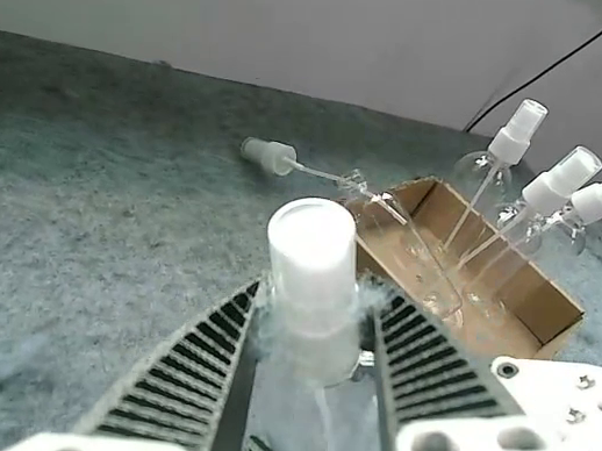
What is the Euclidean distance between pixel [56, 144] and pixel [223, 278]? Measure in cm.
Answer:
13.5 centimetres
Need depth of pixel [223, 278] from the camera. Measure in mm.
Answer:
308 millimetres
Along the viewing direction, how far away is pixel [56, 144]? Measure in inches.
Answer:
12.9 inches
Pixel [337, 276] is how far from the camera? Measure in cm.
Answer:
10.9 centimetres
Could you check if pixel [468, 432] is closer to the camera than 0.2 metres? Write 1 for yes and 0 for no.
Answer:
1
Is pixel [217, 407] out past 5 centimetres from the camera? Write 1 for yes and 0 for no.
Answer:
1
